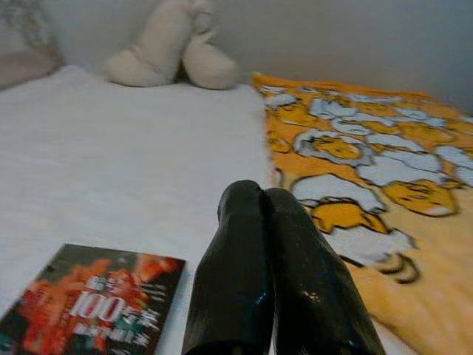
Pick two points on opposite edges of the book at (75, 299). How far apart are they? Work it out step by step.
Real size ≈ 14.2 cm
Opposite edges: (18, 299), (172, 299)
Size in the image = 172 - 18 = 154 px
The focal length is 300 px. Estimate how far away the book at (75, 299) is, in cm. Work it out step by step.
Depth = focal length · real size / size in the image = 300 · 14.2 / 154 = 27.7 cm
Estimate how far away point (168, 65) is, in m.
1.063
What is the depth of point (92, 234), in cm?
38.2
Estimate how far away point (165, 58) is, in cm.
104.7
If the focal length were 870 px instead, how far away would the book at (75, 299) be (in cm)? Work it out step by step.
Depth = focal length · real size / size in the image = 870 · 14.2 / 154 = 80.2 cm
